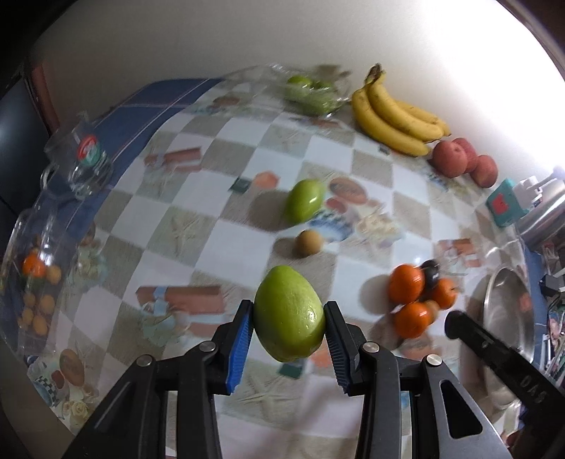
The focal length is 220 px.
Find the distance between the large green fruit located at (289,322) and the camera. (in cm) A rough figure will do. approx. 10 centimeters
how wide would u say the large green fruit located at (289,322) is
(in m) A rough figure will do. approx. 0.04 meters
